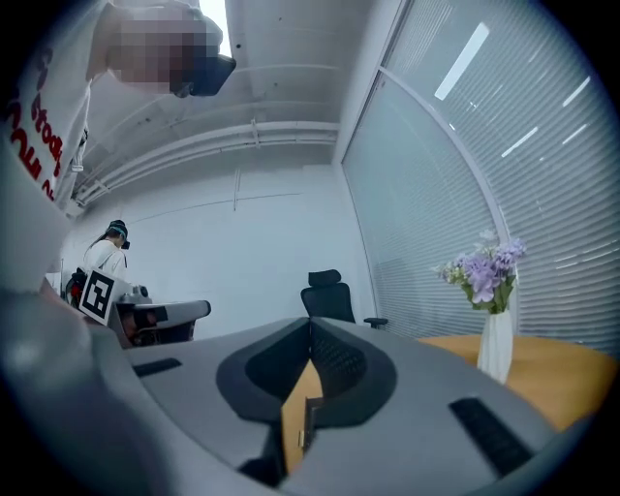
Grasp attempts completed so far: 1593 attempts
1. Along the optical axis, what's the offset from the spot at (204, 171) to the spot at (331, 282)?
Roughly -0.24 meters.
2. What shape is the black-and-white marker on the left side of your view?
The black-and-white marker is square.
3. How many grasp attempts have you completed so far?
1593 attempts
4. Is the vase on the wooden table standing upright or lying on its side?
The vase is standing upright.
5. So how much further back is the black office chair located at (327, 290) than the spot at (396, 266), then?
Roughly 0.40 meters.
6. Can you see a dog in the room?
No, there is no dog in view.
